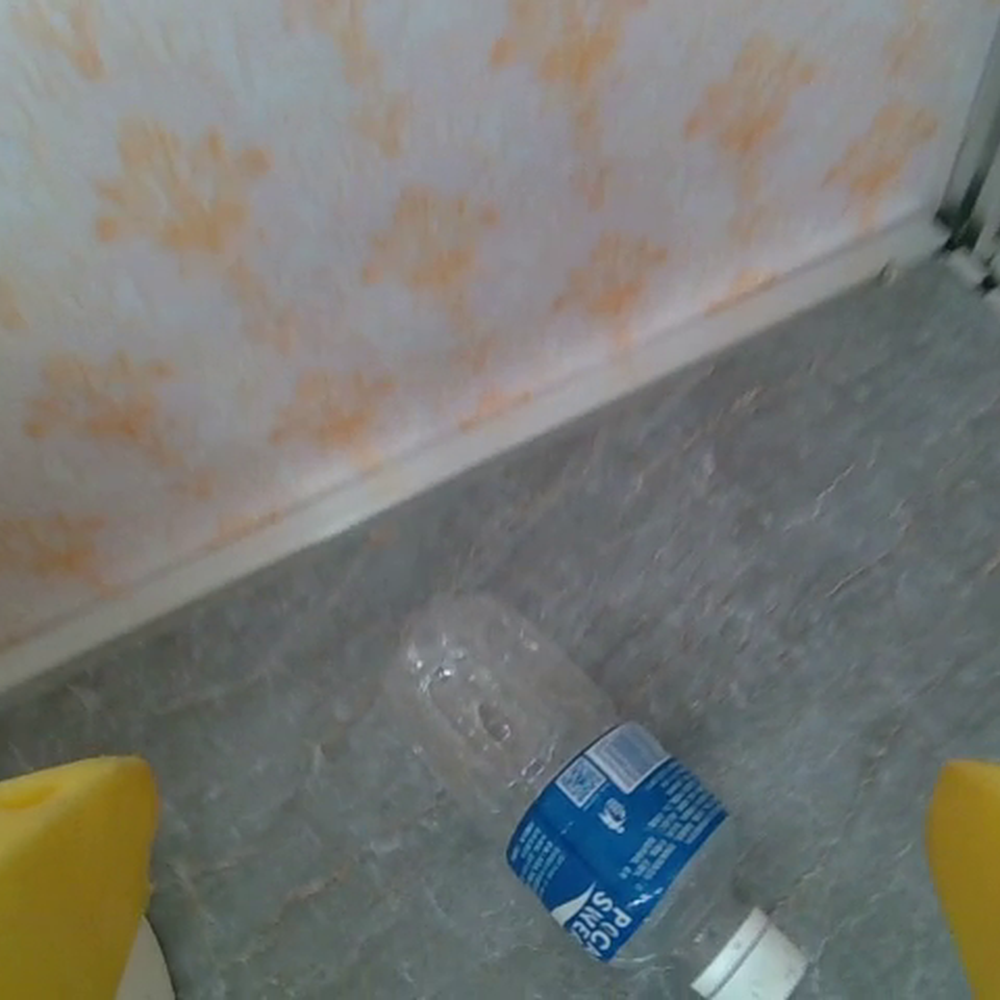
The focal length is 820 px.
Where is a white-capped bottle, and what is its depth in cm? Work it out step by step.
Pixel: (613, 834)
Edges: (523, 880), (662, 749)
Span in the image = √((662 − 523)² + (880 − 749)²) = 191 px
Actual span ≈ 6.1 cm
Depth = focal length × actual span / span in the image = 820 × 6.1 / 191 = 26.2 cm
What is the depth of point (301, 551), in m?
0.39
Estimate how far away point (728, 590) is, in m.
0.34
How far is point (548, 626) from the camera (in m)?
0.34
